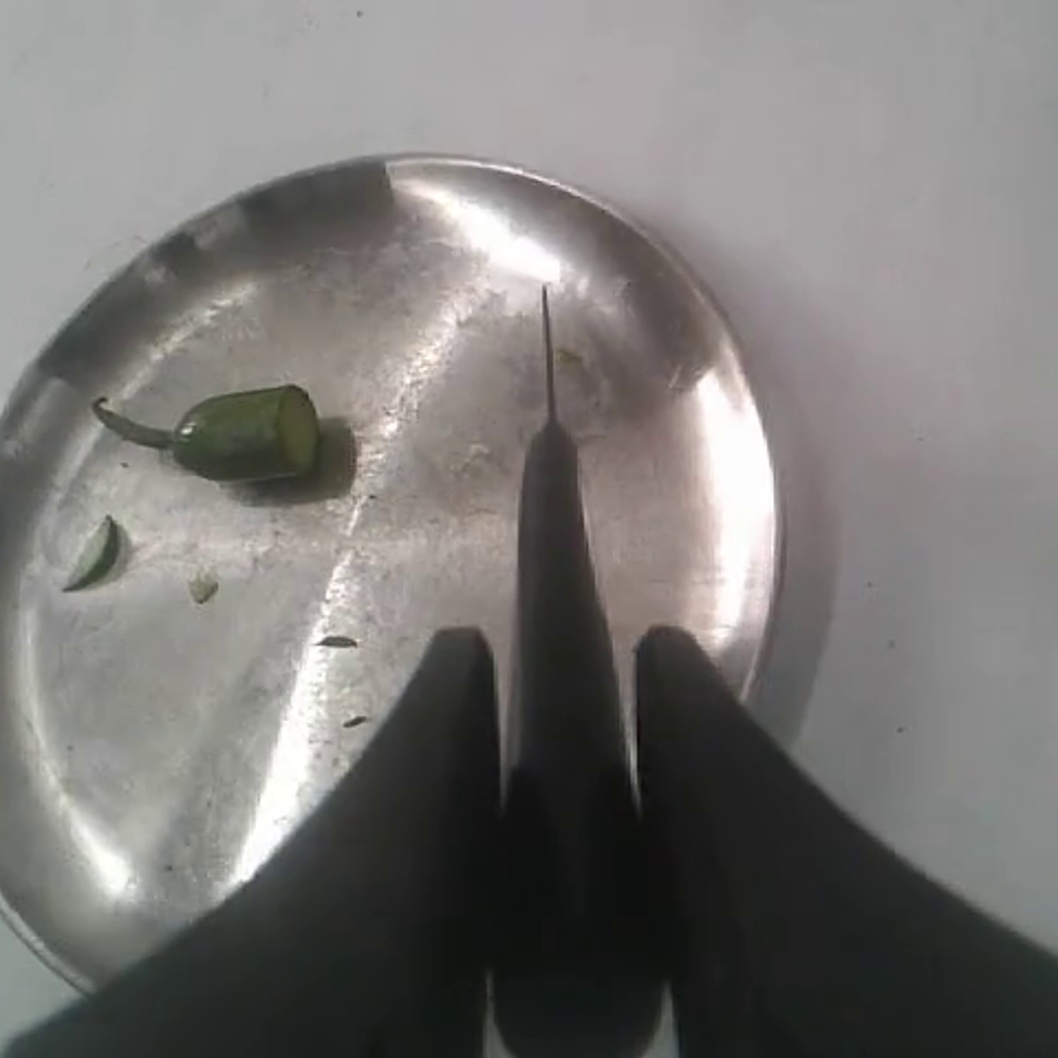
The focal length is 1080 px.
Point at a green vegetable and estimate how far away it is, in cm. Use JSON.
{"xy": [256, 435], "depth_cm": 31.2}
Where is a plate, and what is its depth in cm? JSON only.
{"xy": [133, 737], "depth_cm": 30.9}
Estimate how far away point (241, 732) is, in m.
0.30
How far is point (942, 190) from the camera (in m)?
0.34
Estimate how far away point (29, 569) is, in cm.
34.2
